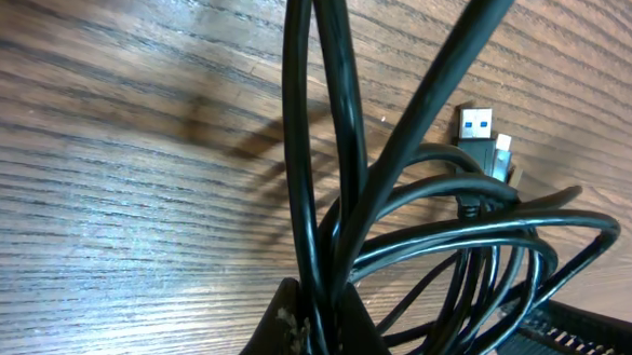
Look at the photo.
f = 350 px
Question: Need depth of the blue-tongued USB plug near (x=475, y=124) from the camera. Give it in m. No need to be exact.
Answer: 0.15m

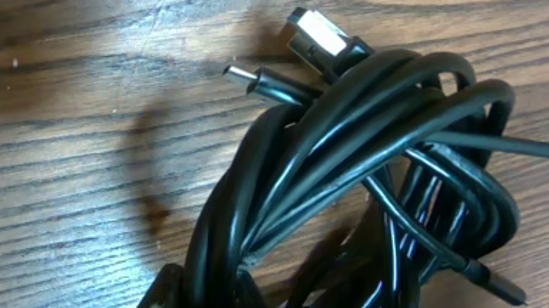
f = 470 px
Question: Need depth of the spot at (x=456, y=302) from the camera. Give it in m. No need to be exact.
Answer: 0.21m

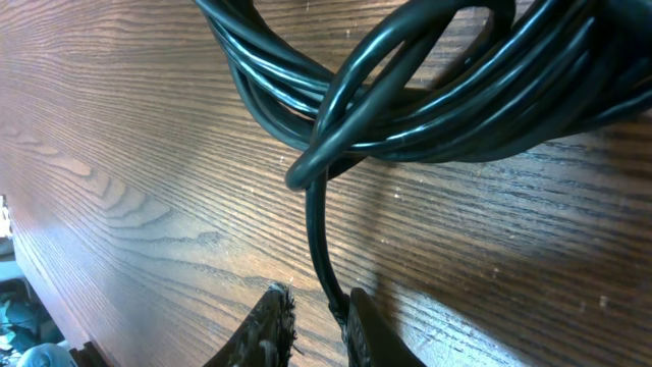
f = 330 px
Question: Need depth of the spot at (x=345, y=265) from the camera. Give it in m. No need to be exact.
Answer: 0.12m

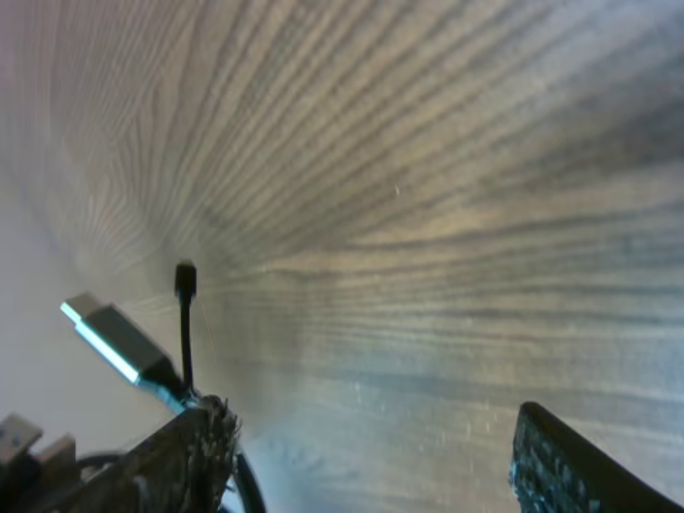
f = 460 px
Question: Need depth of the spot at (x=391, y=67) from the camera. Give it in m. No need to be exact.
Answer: 0.15m

